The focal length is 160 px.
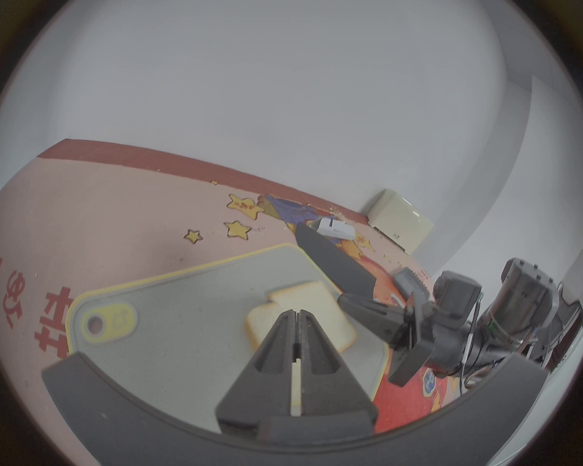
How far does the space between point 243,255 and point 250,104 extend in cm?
32.1

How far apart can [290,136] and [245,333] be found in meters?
0.403

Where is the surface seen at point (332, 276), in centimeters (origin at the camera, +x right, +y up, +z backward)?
(5.8, -6.4, -22.4)

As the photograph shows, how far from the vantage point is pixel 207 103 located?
0.800ft

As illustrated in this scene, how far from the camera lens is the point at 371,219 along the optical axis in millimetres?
570

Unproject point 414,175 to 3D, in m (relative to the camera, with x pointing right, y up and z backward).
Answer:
(0.540, 0.261, -0.573)

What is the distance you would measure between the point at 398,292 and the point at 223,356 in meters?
0.337

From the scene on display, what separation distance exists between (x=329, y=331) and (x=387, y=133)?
22.25 inches

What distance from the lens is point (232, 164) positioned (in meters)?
0.357

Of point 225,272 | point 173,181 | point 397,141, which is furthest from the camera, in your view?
point 397,141

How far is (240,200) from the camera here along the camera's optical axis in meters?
0.270

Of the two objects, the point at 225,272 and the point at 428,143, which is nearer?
the point at 225,272

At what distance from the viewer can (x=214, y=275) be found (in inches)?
5.68

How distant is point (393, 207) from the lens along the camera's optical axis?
50.8 centimetres

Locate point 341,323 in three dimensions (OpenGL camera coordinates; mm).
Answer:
(50, -96, -149)

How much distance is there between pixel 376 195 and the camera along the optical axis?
1.933 ft

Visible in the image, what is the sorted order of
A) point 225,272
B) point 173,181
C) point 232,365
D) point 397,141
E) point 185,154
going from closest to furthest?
point 232,365 < point 225,272 < point 173,181 < point 185,154 < point 397,141

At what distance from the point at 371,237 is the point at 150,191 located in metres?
0.533

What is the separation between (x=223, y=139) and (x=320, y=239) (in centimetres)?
30.9

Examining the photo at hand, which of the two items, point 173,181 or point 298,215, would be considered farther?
point 298,215

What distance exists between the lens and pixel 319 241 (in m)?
0.280

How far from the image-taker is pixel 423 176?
596 mm
